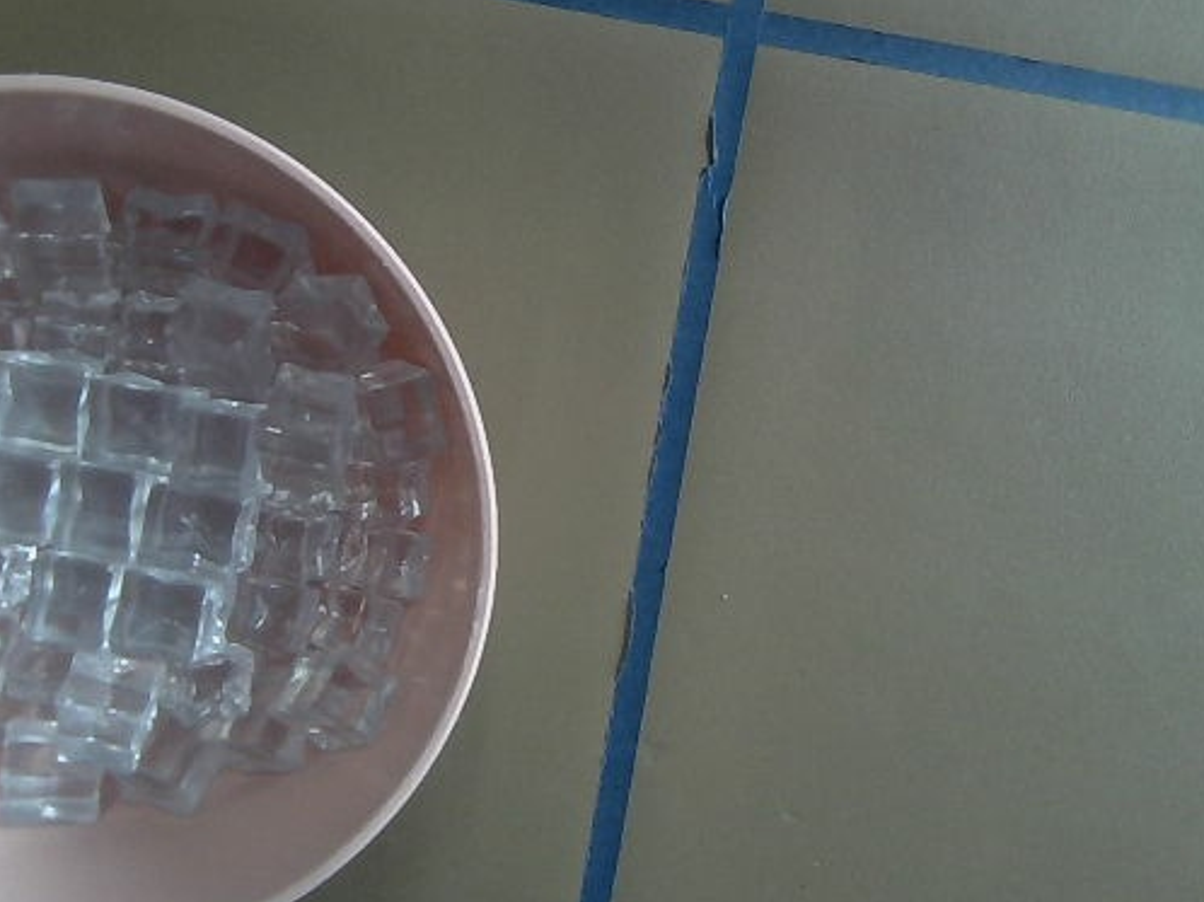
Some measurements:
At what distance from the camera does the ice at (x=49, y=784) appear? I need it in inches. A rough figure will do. 12 in.
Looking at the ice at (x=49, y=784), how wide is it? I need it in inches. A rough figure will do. 1 in.
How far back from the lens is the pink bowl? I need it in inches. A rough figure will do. 11 in.
